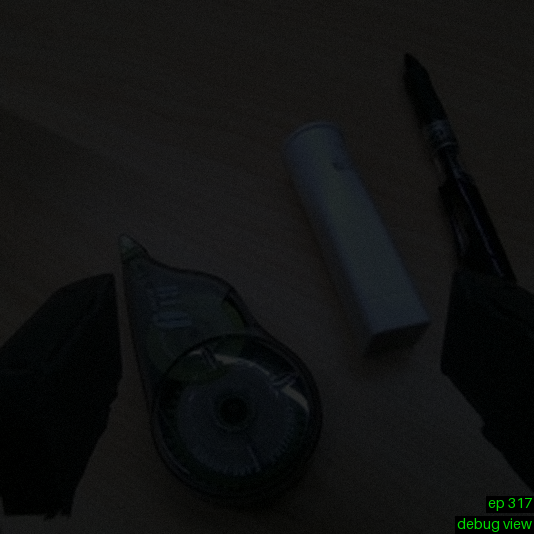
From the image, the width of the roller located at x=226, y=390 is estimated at 4.5 centimeters.
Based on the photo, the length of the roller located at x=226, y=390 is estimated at 7.1 centimeters.
